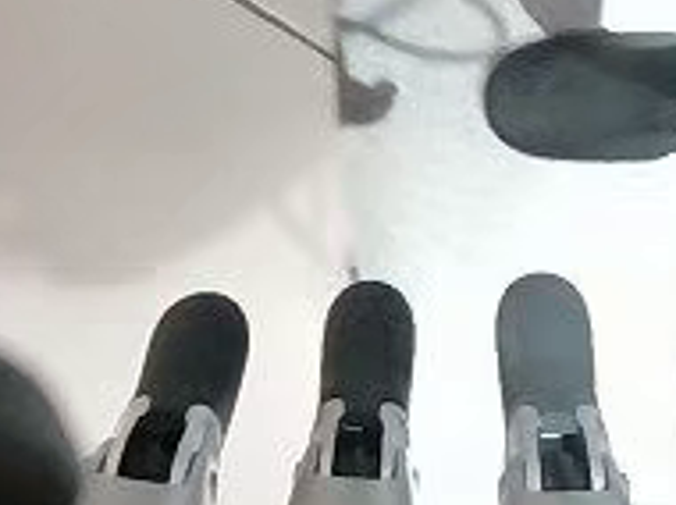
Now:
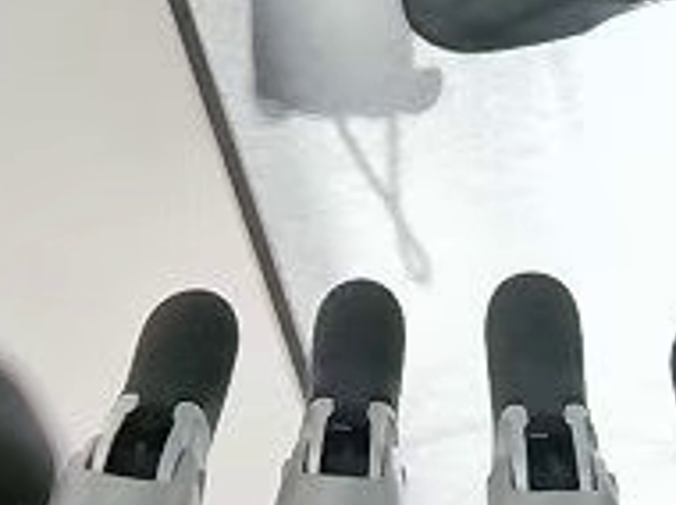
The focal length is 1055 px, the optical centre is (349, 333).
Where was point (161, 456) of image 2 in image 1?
on the gripper
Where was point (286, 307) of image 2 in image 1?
hidden
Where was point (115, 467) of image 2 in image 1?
on the gripper
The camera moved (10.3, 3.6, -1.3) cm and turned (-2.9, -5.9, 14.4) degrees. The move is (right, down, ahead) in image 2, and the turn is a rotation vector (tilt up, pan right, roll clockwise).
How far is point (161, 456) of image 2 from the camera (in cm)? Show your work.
Match in image 1: it moves with the camera, so can't triangulate
Depth ≈ 11.1 cm
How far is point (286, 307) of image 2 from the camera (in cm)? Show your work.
Match in image 1: hidden, so can't triangulate
Depth ≈ 57.4 cm
